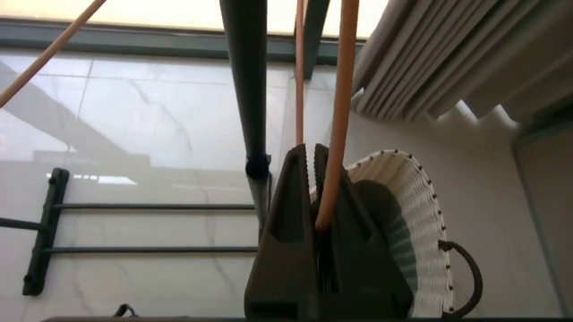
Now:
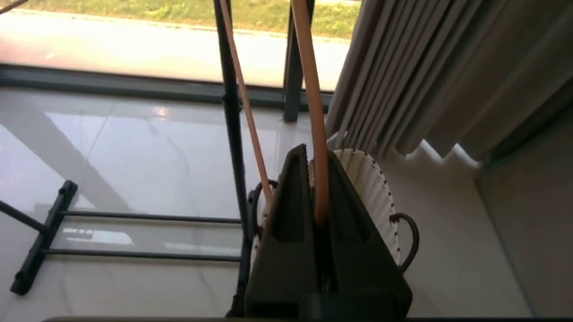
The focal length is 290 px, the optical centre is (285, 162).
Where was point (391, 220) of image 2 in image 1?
[436, 239]
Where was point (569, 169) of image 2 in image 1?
out of view
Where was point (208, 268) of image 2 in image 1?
[224, 259]
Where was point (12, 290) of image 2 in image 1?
[24, 293]
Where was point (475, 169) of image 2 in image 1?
[513, 130]
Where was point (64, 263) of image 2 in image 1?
[72, 260]
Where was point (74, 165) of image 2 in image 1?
[59, 149]
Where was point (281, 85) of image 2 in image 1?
[292, 31]
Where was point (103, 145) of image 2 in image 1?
[87, 122]
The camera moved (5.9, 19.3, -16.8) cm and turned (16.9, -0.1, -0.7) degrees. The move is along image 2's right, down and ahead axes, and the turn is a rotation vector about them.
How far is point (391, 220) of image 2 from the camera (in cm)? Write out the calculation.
In image 1: (436, 239)
Lens distortion: small
With the camera's turn undone = (436, 239) rotated by (-16.9, 0.1, 0.7) degrees = (456, 344)
Parallax in y = 344 - 220 = 124 px
Pixels from centre = 344 - 162 = 182 px
Depth = (focal length × move down - pixels from centre × move ahead) / parallax = (290 × 19.3 - 182 × (-16.8)) / 124 = (5597 - (-3057.6)) / 124 = 8654.6 / 124 = 69.8 cm
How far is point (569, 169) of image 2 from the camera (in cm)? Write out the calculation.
In image 1: out of view, so can't triangulate
Depth ≈ 93.1 cm
